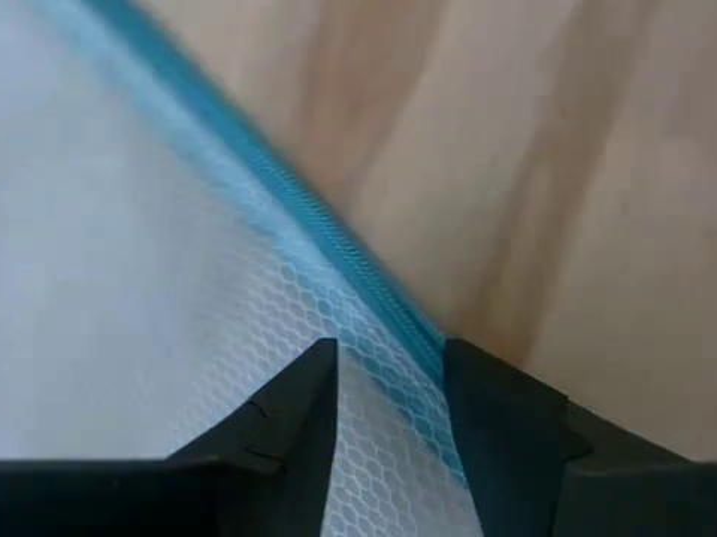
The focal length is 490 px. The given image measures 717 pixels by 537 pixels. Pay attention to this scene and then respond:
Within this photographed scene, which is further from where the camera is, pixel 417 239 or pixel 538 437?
pixel 417 239

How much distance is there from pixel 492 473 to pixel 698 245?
66 millimetres

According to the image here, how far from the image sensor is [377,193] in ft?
0.376

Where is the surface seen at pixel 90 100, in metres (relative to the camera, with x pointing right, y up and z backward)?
(-0.073, 0.045, -0.128)

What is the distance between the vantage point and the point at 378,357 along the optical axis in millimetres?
111

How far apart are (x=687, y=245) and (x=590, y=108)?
3.5 cm

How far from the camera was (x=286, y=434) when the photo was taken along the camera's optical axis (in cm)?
6.1

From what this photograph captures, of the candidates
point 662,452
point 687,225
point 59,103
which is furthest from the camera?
point 59,103

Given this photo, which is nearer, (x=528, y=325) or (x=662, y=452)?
(x=662, y=452)

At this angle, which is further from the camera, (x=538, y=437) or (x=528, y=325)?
(x=528, y=325)

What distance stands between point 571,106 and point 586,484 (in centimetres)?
8.1

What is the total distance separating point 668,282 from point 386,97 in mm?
74

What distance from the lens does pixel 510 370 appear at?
0.086 metres

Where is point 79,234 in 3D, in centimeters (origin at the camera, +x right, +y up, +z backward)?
(-7.6, 0.9, -13.0)

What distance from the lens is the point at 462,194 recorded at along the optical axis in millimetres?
111

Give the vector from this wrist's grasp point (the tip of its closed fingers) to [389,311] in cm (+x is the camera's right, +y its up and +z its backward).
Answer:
(-0.1, 1.0, -0.1)

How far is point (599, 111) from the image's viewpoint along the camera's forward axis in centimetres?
10.4

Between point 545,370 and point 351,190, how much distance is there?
0.198 feet

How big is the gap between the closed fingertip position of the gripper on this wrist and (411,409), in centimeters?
1.3

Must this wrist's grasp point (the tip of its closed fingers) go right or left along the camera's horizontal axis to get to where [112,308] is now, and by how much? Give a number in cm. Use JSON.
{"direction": "left", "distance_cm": 7.4}

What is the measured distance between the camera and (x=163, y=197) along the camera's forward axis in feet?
0.410

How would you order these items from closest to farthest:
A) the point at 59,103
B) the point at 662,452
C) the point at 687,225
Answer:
the point at 662,452
the point at 687,225
the point at 59,103

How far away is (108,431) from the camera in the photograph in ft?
0.430

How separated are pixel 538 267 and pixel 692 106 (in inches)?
1.74

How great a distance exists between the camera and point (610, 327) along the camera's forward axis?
0.105 meters

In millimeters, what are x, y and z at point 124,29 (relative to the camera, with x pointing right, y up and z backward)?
(-62, 63, -125)

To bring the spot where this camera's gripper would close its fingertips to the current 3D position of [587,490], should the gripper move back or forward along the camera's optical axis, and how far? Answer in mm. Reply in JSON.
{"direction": "back", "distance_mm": 56}
